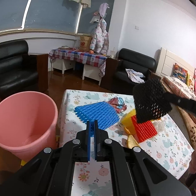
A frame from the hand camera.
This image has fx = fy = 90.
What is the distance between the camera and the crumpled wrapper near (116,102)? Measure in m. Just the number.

0.33

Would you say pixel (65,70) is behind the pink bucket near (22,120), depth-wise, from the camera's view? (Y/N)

Y

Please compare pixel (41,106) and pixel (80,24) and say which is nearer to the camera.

pixel (41,106)

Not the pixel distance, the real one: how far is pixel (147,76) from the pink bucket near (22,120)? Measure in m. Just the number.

1.70

